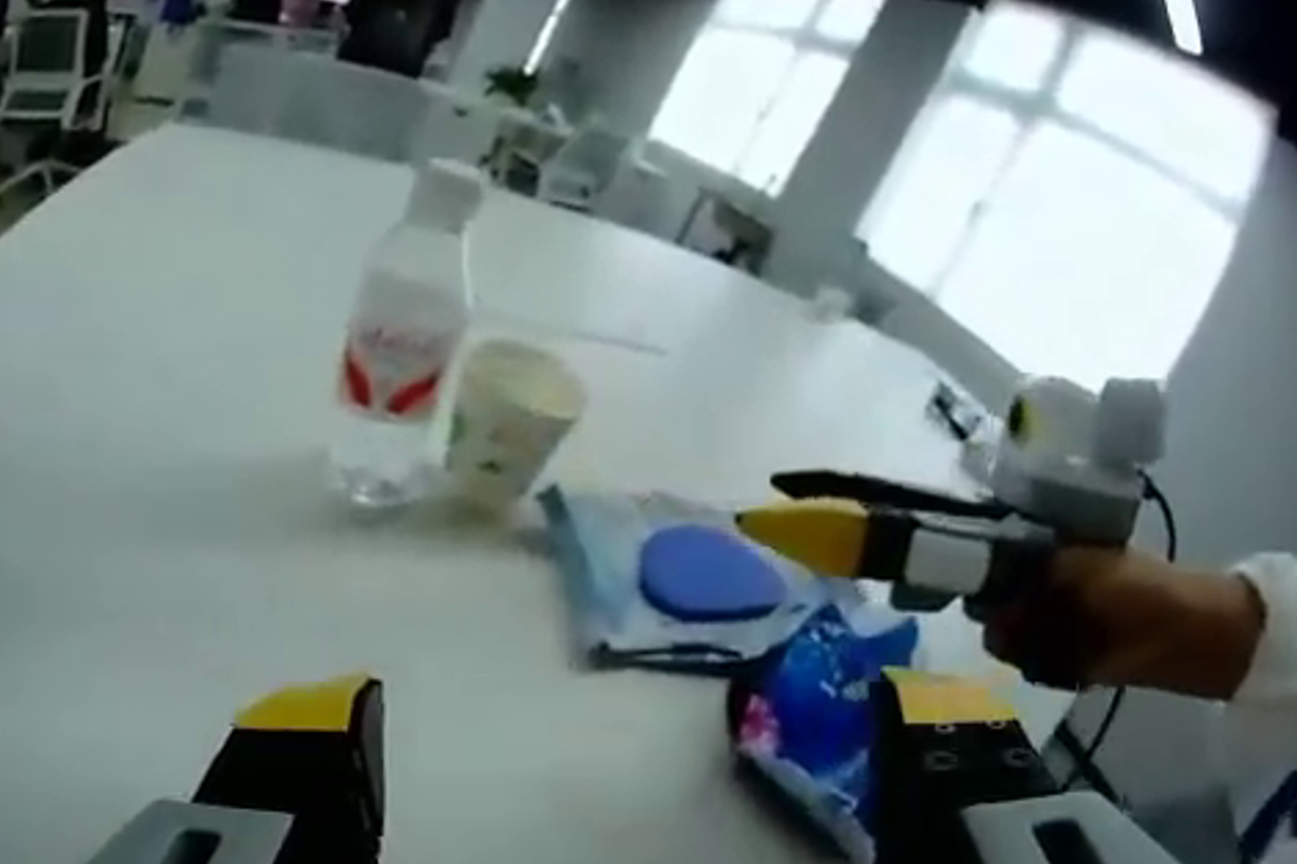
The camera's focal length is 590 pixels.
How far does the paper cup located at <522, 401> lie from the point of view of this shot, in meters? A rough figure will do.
Roughly 0.29 m from the viewpoint.
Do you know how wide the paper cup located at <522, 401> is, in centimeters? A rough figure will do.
roughly 6 cm
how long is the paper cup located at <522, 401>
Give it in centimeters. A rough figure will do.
Around 9 cm, longest side.
